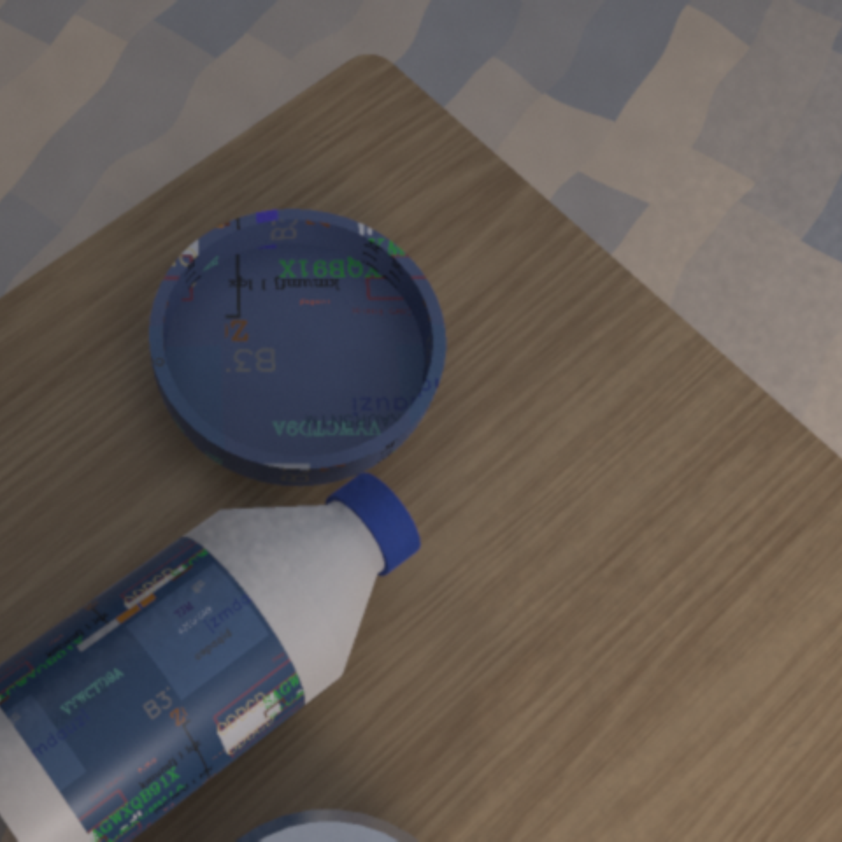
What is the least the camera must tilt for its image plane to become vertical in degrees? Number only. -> 63
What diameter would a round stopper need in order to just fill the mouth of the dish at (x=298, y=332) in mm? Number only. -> 92
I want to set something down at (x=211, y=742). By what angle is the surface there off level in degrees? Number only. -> 59
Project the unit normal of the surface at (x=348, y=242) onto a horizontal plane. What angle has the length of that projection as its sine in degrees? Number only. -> 86
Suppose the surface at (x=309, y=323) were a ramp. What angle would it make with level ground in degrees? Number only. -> 0
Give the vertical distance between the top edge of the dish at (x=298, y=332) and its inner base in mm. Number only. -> 14
